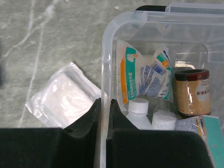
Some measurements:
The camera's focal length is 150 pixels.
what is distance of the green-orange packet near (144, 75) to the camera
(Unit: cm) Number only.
19.0
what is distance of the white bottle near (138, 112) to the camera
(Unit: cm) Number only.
18.9
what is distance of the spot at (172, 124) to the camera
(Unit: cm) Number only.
20.4
